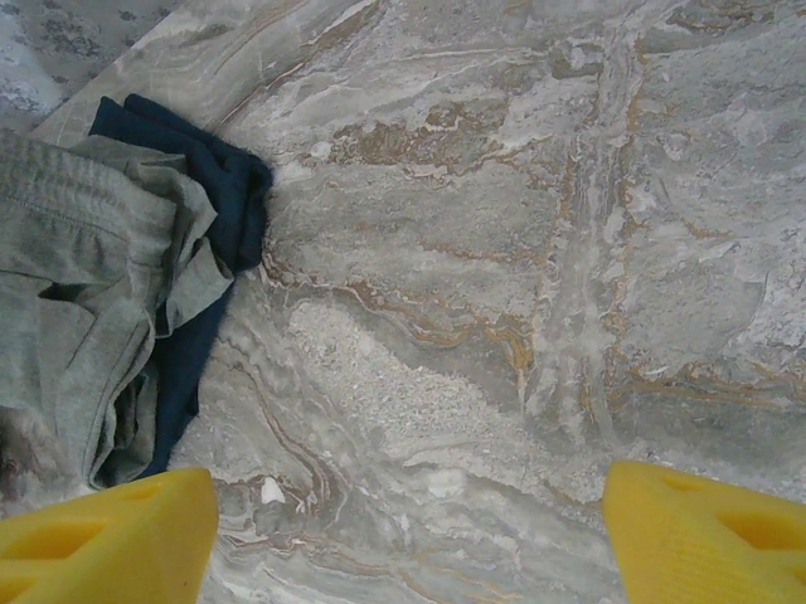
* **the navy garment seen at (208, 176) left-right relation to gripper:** left
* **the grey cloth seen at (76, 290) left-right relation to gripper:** left
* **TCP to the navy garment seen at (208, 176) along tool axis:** 0.28 metres
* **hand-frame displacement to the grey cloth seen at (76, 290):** 0.25 metres to the left; 0.08 metres down; 0.27 metres forward
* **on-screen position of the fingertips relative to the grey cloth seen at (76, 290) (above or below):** below
